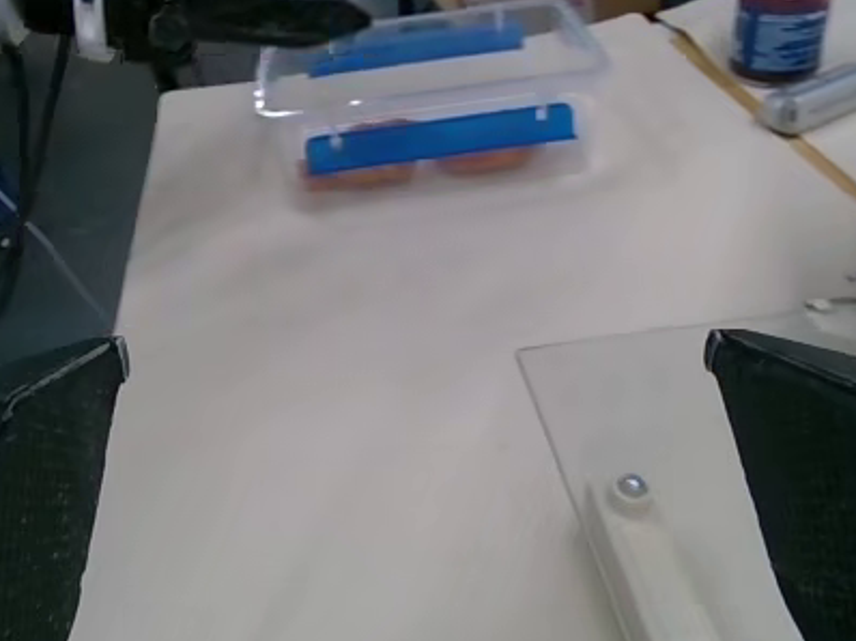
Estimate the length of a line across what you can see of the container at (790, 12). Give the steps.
Real size ≈ 5.4 cm
Edges: (739, 5), (826, 17)
Size in the image = √((826 − 739)² + (17 − 5)²) = 88 px
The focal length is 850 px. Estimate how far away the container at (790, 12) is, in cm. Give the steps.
Distance from the camera = focal length × real size / size in the image = 850 × 5.4 / 88 = 52.2 cm
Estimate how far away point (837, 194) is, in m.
0.450
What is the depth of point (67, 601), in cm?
8.3
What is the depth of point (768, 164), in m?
0.485
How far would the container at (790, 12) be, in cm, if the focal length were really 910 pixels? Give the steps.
Distance from the camera = focal length × real size / size in the image = 910 × 5.4 / 88 = 55.8 cm
